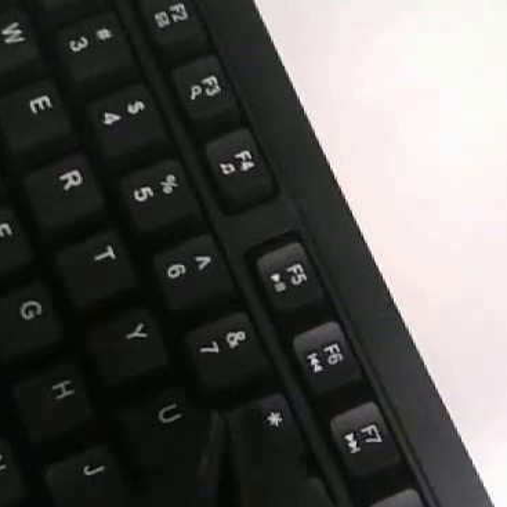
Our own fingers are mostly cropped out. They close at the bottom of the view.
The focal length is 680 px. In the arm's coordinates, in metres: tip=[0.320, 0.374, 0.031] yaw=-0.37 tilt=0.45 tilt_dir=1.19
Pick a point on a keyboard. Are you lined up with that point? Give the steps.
Keyboard: pixel (54, 259)
Where the gripper would land: (221, 472)
Gap right in the picture ≈ -0.037 m
Gap up in the picture ≈ 0.045 m
Picture right, in the arm's axes = (cos(yaw), sin(yaw)) = (cos(-0.37), sin(-0.37)) = (0.932, -0.362)
Picture up, in the arm's axes = (-sin(yaw), cos(yaw)) = (0.362, 0.932)
Move = gap right × picture right + gap up × picture up = -0.037 × (0.932, -0.362) + 0.045 × (0.362, 0.932) = (-0.018, 0.055) m
Target = tip + move = (0.320, 0.374) + (-0.018, 0.055) = (0.302, 0.429) m
Distance to move = √((-0.018)² + 0.055²) = 0.058 m
Lined up (within 0.02 m)? 0.058 ≥ 0.02, so no
